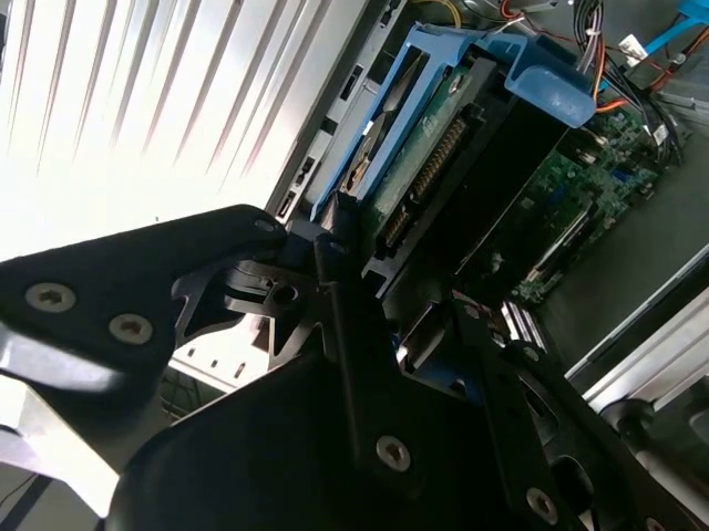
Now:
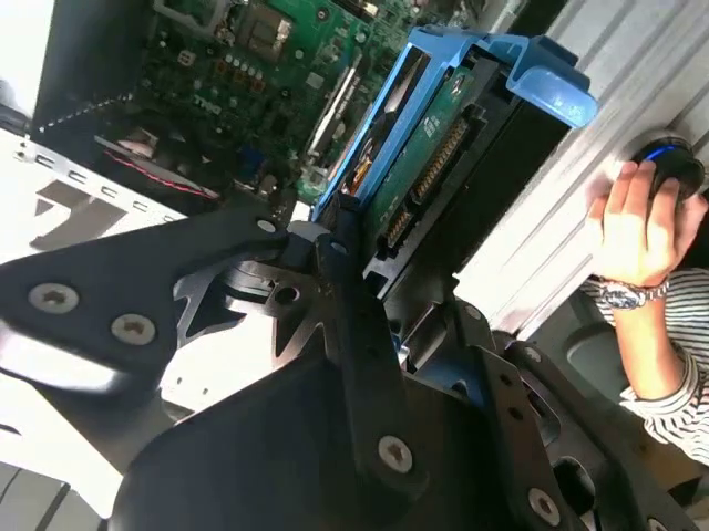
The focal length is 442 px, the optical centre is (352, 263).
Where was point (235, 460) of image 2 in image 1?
on the gripper
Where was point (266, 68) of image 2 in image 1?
hidden
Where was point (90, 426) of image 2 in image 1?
on the gripper
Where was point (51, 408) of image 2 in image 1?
on the gripper
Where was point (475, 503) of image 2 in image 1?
on the gripper
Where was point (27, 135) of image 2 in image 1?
hidden
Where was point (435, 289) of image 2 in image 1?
moved
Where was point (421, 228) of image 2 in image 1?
moved
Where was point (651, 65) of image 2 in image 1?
out of view
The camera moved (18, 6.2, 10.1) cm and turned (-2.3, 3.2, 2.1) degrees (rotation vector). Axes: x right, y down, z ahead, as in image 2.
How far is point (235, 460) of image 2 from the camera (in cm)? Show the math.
In image 1: it moves with the camera, so can't triangulate
Depth ≈ 6.0 cm
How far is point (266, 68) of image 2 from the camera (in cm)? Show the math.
In image 1: hidden, so can't triangulate
Depth ≈ 40.2 cm
